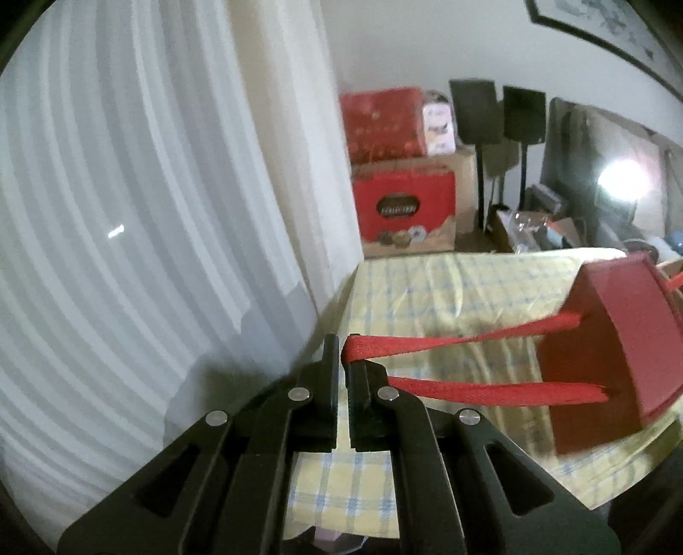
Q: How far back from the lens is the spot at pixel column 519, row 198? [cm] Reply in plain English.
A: The z-distance from the camera to the spot at pixel column 519, row 198 is 100.5 cm.
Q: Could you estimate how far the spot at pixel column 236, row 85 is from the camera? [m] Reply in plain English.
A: The z-distance from the camera to the spot at pixel column 236, row 85 is 0.254 m.
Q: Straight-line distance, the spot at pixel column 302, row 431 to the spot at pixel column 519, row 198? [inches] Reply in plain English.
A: The Euclidean distance from the spot at pixel column 302, row 431 to the spot at pixel column 519, row 198 measures 52.8 in.
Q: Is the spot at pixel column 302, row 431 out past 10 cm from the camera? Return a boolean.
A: false
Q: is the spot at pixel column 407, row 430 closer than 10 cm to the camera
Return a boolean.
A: true
